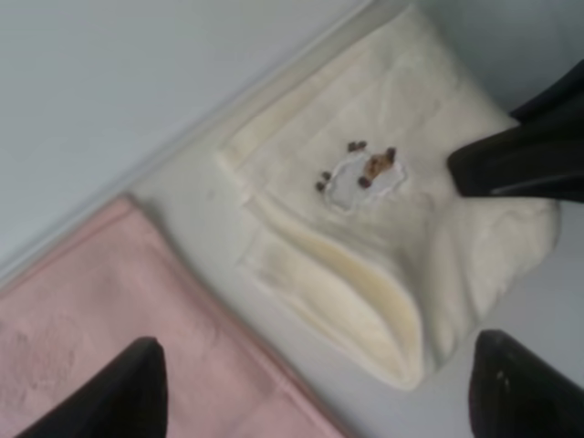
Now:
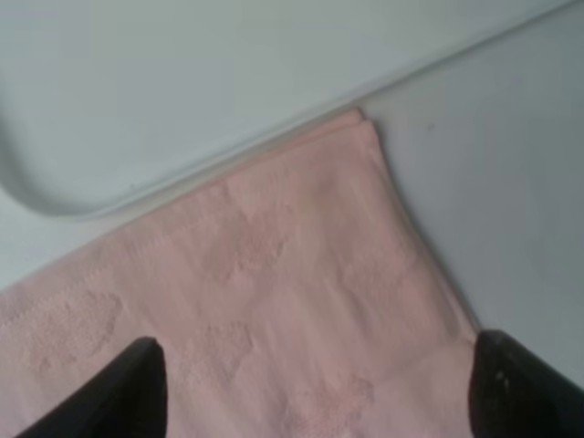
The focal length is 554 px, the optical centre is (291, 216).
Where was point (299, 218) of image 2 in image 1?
[84, 326]
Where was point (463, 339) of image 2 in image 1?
[279, 393]
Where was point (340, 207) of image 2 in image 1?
[126, 303]
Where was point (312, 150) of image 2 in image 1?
[81, 252]
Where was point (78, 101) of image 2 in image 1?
out of view
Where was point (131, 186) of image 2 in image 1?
out of view
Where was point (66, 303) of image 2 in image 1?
out of view
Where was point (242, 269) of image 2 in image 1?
[35, 393]
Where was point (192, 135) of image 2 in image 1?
out of view
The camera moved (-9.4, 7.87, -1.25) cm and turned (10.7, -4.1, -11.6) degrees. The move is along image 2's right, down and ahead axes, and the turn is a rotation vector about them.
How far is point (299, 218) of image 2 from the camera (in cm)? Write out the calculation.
Same point in image 1: (84, 326)
Lens distortion: small
Corrected for the turn = (84, 326) rotated by (-10.7, 4.1, 11.6) degrees = (90, 392)
Parallax in x = 90 - 299 = -209 px
Pixels from centre = 90 - 291 = -201 px
Depth = (focal length * move right - pixels from centre * move ahead) / parallax = (554 * (-9.4) - (-201) * (-1.25)) / (-209) = (-5207.6 - 251.25) / (-209) = -5458.85 / (-209) = 26.1 cm
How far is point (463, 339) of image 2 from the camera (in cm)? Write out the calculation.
Same point in image 1: (279, 393)
Lens distortion: small
Corrected for the turn = (279, 393) rotated by (-10.7, 4.1, 11.6) degrees = (270, 512)
Parallax in x = 270 - 463 = -193 px
Pixels from centre = 270 - 291 = -21 px
Depth = (focal length * move right - pixels from centre * move ahead) / parallax = (554 * (-9.4) - (-21) * (-1.25)) / (-193) = (-5207.6 - 26.25) / (-193) = -5233.85 / (-193) = 27.1 cm
